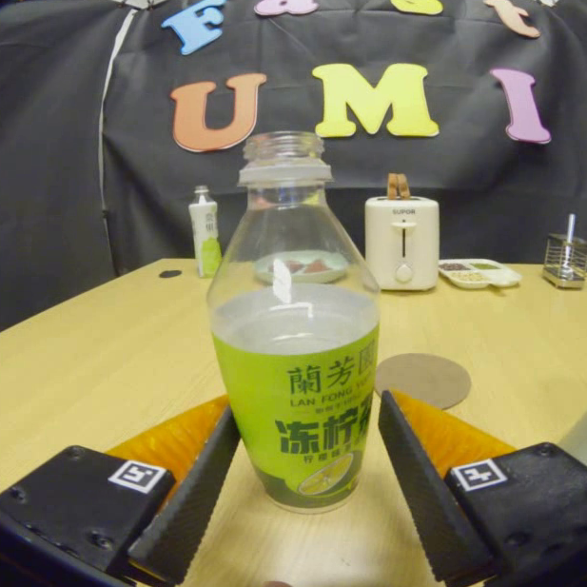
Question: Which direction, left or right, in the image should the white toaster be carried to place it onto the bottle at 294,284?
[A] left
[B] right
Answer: [A]

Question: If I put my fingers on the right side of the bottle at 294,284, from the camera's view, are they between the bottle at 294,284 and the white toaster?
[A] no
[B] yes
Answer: [B]

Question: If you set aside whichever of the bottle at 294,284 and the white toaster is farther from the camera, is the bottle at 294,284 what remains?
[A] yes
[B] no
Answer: [A]

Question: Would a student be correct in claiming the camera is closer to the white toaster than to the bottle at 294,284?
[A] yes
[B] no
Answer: [B]

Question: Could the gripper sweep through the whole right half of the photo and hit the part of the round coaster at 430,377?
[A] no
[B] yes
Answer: [B]

